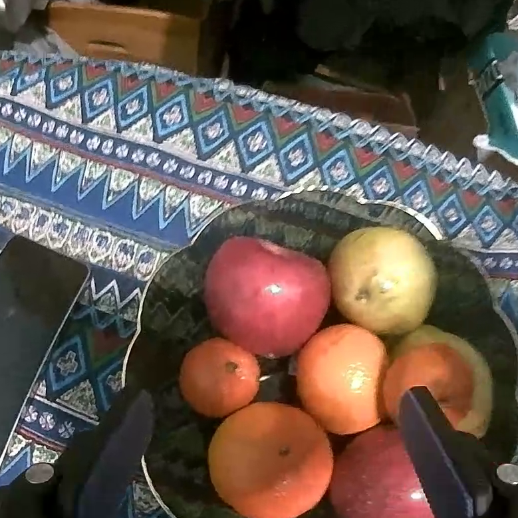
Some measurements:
relative to the apple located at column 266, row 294, is the big round orange located at column 270, row 457 down or up in the photo
Answer: down
Is the apple narrow enough for the fingers, given they open to 3.6 cm? True or false?
Answer: false
